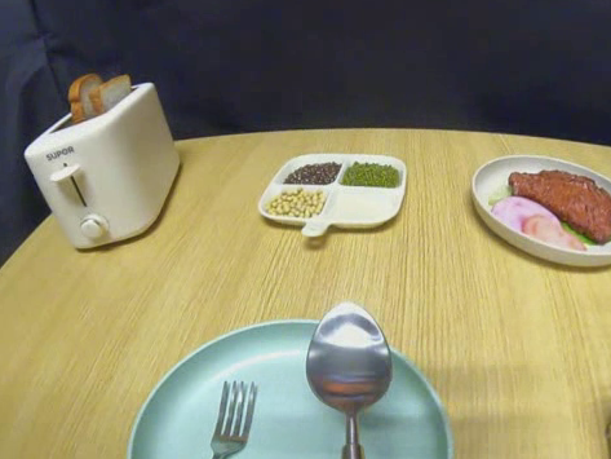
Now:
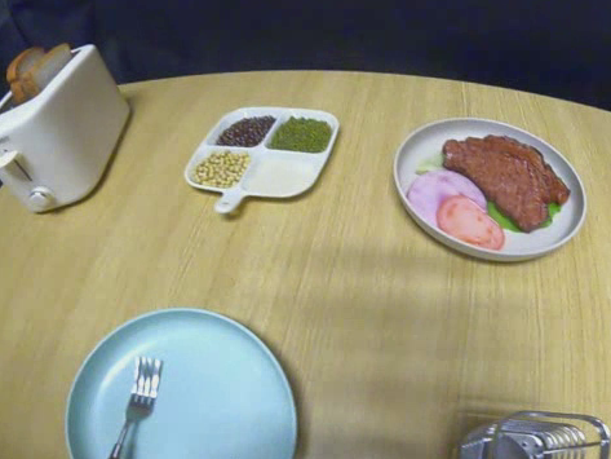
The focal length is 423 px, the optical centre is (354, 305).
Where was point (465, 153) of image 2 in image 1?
[530, 182]
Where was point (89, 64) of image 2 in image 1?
[151, 97]
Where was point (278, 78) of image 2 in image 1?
[327, 134]
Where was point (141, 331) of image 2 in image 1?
[228, 351]
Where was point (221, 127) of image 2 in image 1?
[286, 170]
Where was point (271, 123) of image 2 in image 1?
[337, 167]
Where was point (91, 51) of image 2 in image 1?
[149, 87]
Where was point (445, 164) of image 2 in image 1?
[514, 193]
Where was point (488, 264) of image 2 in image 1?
[579, 271]
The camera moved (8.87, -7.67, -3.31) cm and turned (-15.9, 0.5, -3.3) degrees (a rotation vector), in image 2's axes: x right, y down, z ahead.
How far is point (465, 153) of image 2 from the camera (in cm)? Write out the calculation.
In image 1: (530, 182)
Lens distortion: too large to triangulate
Depth ≈ 40.0 cm
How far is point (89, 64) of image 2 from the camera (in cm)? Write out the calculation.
In image 1: (151, 97)
Lens distortion: too large to triangulate
Depth ≈ 37.0 cm
